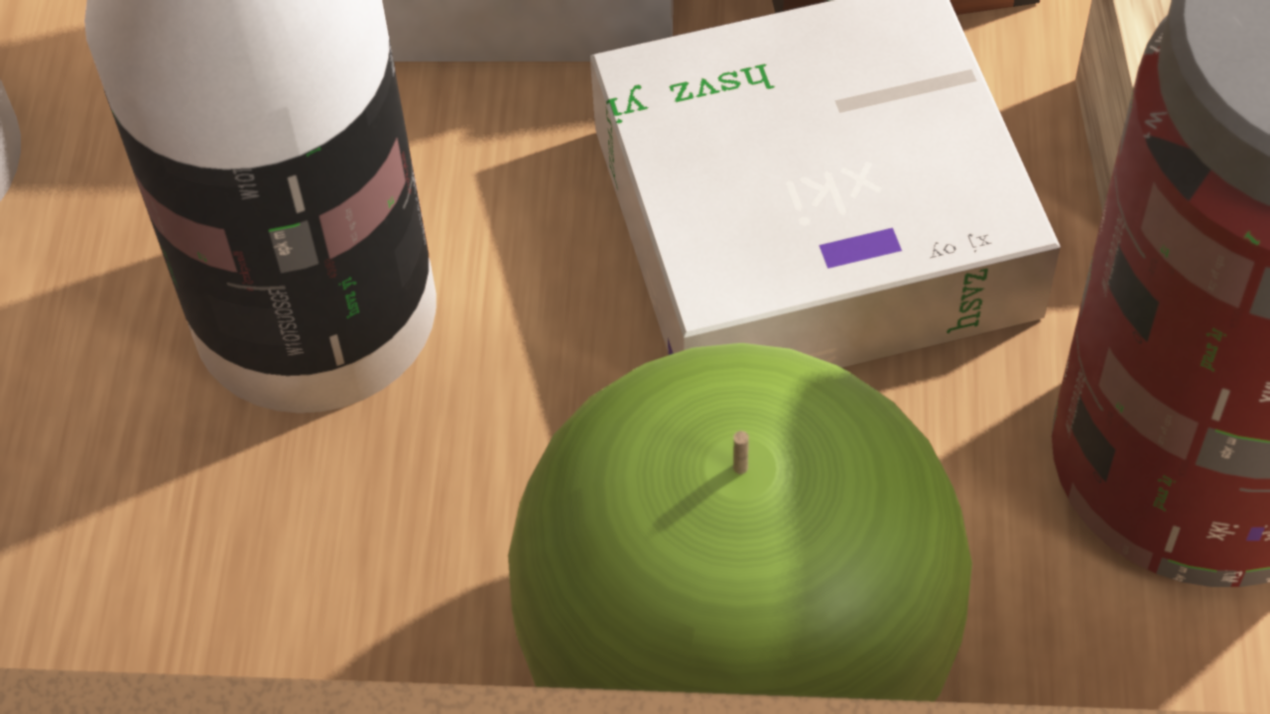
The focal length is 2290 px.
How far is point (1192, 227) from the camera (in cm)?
36.7
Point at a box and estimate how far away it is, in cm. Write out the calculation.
Location: (823, 182)
Endpoints: (629, 232), (1011, 139)
Size in pixels = √((1011 − 629)² + (232 − 139)²) = 393 px
Actual size ≈ 8.3 cm
Distance = focal length × actual size ÷ size in pixels = 2290 × 8.3 ÷ 393 = 48.4 cm
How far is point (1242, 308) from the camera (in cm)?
37.3
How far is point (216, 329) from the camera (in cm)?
46.5
